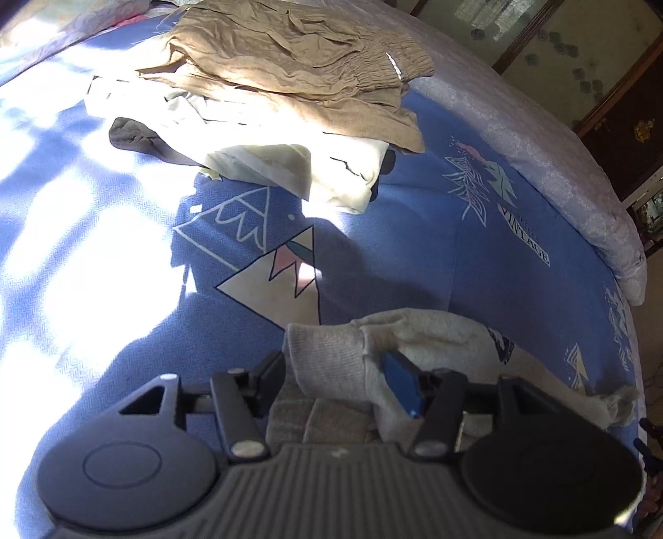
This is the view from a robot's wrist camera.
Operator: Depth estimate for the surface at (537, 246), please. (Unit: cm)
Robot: 49.4 centimetres.
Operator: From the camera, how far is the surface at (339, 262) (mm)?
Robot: 269 millimetres.
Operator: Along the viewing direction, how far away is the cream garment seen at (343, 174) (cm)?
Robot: 25.5 centimetres.
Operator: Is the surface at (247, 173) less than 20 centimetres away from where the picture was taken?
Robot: Nope.
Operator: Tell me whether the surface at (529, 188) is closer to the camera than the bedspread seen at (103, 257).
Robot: Nope.
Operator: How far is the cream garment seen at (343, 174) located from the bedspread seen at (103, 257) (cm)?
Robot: 20.5 centimetres.
